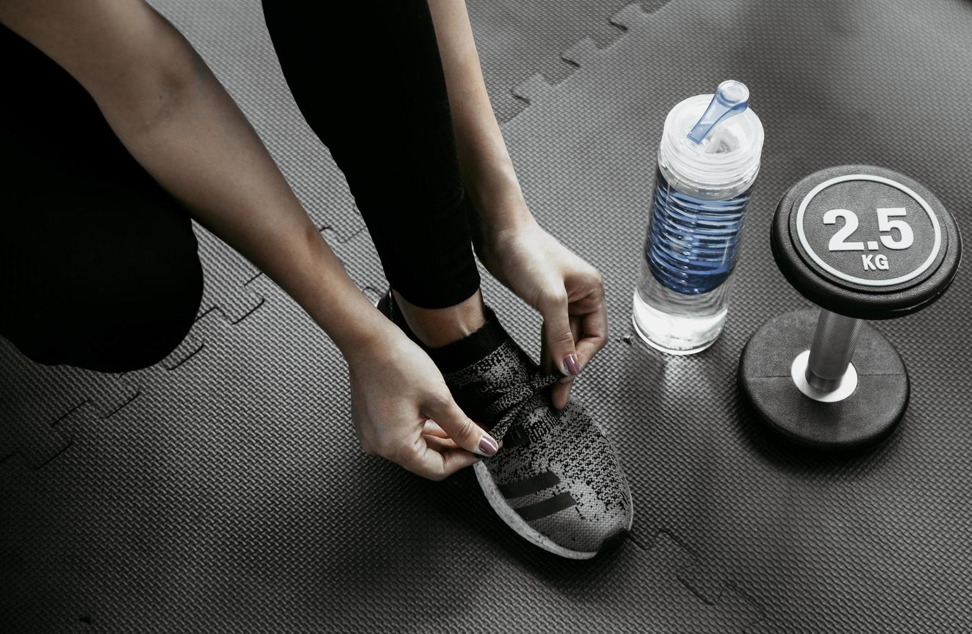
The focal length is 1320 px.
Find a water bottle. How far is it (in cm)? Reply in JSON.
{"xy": [696, 218], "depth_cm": 98.8}
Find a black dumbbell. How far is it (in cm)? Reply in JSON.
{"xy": [850, 286], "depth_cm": 90.3}
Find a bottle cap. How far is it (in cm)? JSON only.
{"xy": [712, 144], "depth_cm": 96.2}
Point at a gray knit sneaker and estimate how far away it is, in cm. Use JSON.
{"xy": [536, 446], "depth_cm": 97.2}
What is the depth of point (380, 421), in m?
0.90
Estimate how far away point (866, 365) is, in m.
1.05
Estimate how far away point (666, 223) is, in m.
1.01
